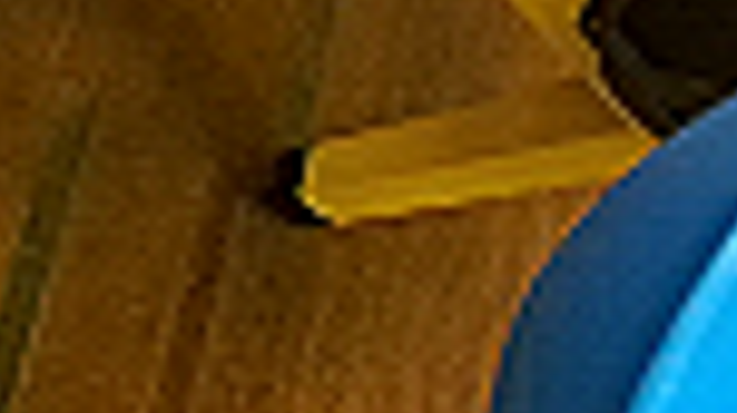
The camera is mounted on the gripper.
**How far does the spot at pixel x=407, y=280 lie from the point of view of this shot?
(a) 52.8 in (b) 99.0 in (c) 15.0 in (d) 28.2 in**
a

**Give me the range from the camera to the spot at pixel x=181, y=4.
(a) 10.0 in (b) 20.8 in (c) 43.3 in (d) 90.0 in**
c

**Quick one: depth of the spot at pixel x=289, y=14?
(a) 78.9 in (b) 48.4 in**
b

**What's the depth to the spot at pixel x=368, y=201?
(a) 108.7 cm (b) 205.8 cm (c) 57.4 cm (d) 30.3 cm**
a

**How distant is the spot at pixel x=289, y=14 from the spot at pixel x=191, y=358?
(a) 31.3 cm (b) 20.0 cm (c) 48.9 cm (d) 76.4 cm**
c

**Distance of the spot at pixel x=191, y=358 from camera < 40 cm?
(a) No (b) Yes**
a

